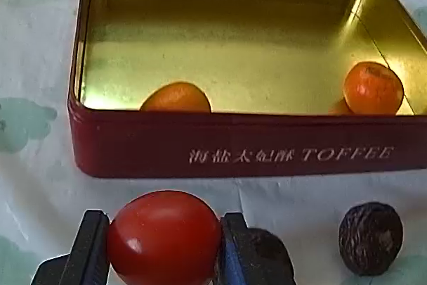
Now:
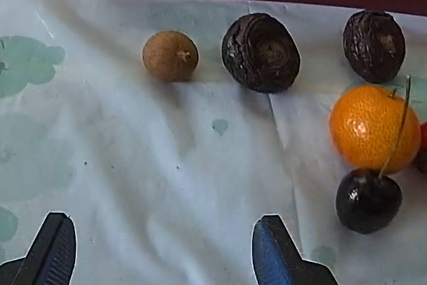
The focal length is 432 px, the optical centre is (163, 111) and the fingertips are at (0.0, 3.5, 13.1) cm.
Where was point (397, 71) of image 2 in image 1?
[393, 261]
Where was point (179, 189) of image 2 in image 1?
out of view
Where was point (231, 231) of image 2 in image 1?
out of view
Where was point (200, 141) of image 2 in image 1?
out of view
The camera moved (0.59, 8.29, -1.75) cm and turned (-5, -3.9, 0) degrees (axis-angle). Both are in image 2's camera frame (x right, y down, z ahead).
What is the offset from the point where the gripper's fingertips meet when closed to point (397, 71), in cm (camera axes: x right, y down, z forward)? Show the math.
In image 1: (393, 261)
Lens distortion: too large to triangulate
Depth ~ 20.5 cm
Right of the camera ~ 12.5 cm
Down from the camera ~ -2.1 cm
From the fingertips = (right, down, depth) - fingertips = (12.5, -2.1, 20.5) - (0.0, 3.5, 13.1) = (12.5, -5.6, 7.4) cm
Between the fingers? no
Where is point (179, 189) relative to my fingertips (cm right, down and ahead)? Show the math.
In image 1: out of view, so can't triangulate
Depth ~ 17.2 cm
Right of the camera = (x - centre x) * depth / focal length = (179 - 163) * 17.2 / 432 = 0.6 cm
Down from the camera = (y - centre y) * depth / focal length = (189 - 111) * 17.2 / 432 = 3.1 cm
From the fingertips = (right, down, depth) - fingertips = (0.6, 3.1, 17.2) - (0.0, 3.5, 13.1) = (0.6, -0.4, 4.1) cm
Between the fingers? no
